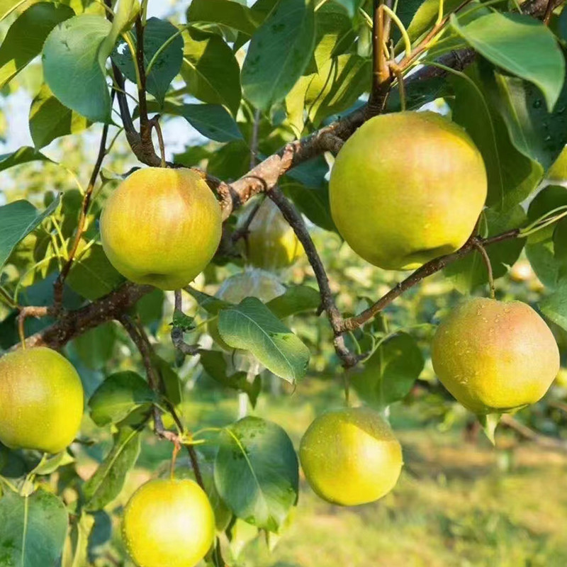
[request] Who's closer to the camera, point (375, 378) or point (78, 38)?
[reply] point (78, 38)
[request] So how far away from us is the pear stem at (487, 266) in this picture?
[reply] 72.4cm
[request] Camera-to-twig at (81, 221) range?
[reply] 82.7cm
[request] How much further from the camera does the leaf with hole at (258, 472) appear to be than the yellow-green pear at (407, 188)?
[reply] 21.0cm
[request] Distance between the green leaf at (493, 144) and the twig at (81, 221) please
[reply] 32.6cm
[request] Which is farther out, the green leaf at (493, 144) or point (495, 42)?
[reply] the green leaf at (493, 144)
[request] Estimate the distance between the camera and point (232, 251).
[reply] 97.2cm
